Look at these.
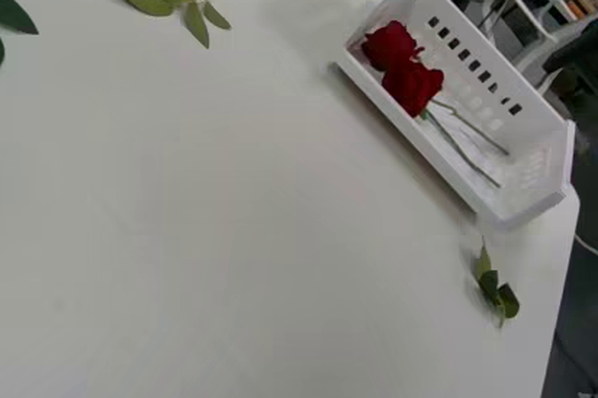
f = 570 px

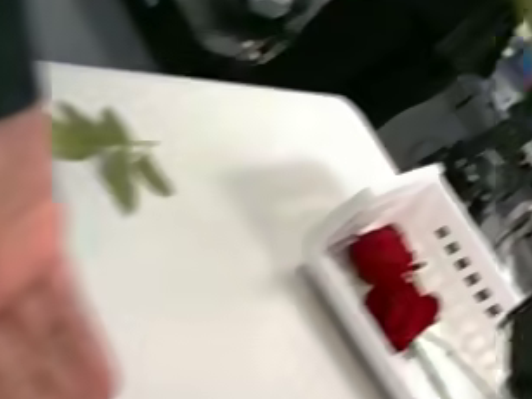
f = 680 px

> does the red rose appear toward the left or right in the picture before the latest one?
Right.
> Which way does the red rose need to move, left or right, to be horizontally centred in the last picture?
Left.
